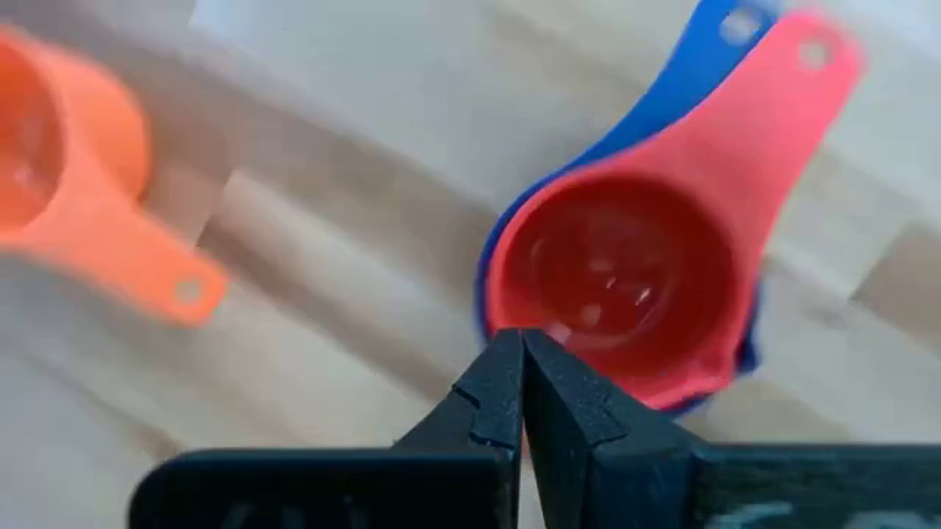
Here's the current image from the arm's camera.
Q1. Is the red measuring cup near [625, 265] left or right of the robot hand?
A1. right

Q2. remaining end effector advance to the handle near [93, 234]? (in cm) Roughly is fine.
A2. 7 cm

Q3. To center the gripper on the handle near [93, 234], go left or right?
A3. left

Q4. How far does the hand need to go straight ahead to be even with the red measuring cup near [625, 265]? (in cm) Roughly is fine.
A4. 6 cm

